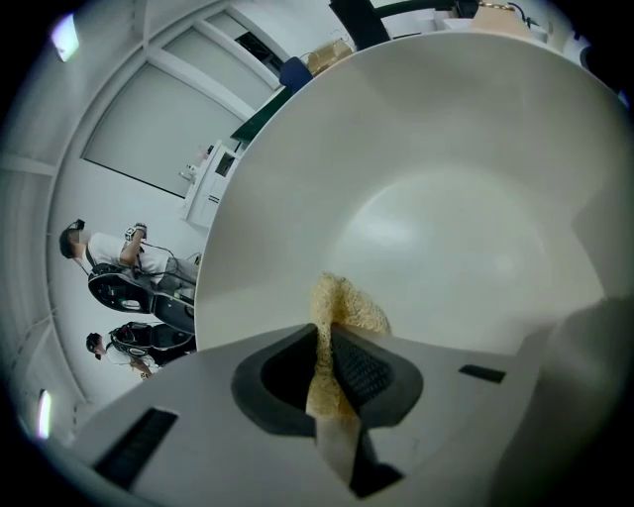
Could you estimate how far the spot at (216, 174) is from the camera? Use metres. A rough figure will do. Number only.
1.5
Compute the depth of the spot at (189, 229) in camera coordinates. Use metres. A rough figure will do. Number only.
1.7
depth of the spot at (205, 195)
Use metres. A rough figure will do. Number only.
1.4
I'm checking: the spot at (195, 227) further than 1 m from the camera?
Yes
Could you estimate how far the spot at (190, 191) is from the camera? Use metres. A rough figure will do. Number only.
1.6
